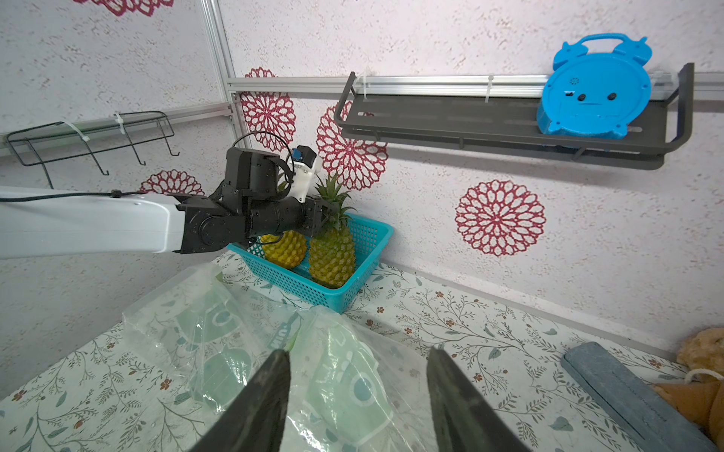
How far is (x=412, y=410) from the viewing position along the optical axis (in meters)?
0.405

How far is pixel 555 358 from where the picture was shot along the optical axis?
0.464m

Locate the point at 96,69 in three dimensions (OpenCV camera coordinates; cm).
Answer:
(-53.0, -28.6, 51.0)

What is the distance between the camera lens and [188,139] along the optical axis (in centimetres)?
68.4

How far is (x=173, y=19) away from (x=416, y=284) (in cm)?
83.4

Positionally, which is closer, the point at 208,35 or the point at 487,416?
the point at 487,416

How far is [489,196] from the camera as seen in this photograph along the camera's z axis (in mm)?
538

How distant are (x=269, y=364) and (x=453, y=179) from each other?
1.800 ft

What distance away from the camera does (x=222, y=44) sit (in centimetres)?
68.1

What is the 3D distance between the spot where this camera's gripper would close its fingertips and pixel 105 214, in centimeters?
29.3

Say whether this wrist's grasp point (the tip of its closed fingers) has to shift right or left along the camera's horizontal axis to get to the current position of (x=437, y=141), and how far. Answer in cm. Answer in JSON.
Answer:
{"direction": "right", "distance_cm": 13.5}

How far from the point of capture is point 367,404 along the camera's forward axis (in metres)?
0.398

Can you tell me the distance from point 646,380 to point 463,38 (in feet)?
2.056

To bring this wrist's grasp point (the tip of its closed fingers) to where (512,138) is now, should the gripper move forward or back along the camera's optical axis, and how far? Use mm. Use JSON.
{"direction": "forward", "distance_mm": 262}

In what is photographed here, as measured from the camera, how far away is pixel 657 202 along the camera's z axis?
0.413m

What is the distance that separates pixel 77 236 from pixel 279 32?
571mm

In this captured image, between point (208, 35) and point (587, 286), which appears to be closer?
point (587, 286)

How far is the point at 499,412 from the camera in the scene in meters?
0.397

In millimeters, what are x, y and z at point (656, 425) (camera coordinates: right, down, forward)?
(406, 260, 346)

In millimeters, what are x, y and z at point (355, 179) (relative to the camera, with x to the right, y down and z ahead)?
(-10, -105, 684)

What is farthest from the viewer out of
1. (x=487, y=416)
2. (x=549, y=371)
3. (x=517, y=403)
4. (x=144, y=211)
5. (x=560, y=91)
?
(x=549, y=371)

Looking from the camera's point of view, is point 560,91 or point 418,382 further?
point 418,382

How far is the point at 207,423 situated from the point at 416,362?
1.165ft

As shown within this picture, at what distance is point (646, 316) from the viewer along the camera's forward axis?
1.608 ft

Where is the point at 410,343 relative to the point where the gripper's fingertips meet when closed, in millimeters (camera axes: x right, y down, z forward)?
(101, 174, 406)

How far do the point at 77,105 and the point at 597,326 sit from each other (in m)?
1.133

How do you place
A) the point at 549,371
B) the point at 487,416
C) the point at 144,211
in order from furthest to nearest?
the point at 549,371 > the point at 144,211 > the point at 487,416
